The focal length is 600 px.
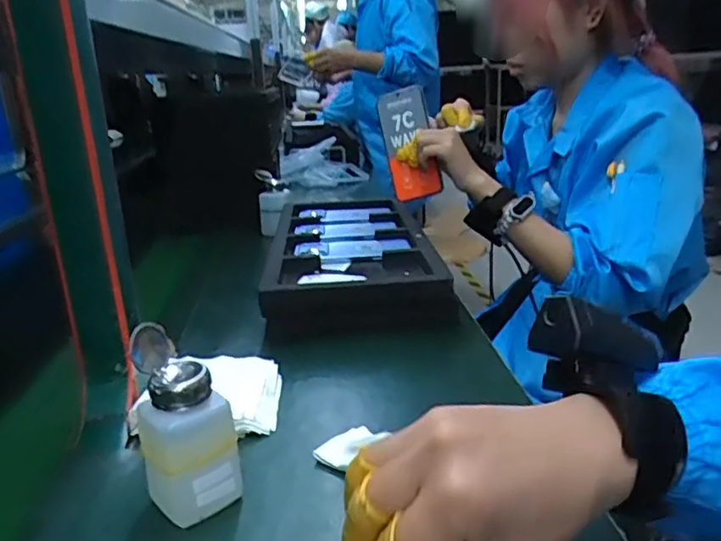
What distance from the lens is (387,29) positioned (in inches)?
58.66

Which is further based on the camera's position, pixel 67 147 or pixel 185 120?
pixel 185 120

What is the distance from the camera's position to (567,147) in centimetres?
80.6

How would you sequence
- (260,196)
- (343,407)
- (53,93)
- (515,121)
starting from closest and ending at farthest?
(53,93) < (343,407) < (515,121) < (260,196)

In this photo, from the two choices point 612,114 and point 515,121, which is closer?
point 612,114

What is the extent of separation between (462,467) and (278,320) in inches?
16.65

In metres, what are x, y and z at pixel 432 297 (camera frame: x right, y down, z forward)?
(0.078, 0.029, 0.655)

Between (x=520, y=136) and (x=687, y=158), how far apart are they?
27.3 cm

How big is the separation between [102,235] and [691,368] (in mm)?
416

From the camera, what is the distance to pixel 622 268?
74.8cm

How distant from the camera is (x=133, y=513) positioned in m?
0.420

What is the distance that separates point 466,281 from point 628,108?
70.43 inches

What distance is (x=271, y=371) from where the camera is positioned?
575mm

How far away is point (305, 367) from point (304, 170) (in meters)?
0.977

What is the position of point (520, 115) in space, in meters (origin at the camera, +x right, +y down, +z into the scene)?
(0.248, -0.241, 0.940)

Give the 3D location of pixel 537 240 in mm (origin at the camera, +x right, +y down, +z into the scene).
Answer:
(239, -41, 816)

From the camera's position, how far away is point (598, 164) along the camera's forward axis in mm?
775

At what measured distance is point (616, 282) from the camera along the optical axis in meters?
0.757

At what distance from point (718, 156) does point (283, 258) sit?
201.1 cm

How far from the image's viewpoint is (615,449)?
0.885 feet

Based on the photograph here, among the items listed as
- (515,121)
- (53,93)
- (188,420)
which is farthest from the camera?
(515,121)

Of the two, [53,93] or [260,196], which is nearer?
[53,93]

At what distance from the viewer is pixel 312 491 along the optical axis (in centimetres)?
43.7
